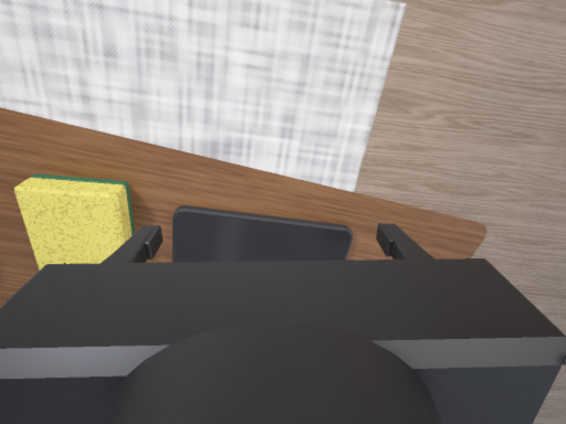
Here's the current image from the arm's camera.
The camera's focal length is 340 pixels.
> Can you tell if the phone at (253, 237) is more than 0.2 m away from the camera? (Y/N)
Y
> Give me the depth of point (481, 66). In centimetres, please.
108.1 cm
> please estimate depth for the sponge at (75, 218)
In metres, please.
0.240 m
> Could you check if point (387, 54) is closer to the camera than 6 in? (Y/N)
N
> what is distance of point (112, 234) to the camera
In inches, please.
9.8 in
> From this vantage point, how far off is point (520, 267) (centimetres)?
151.2 cm
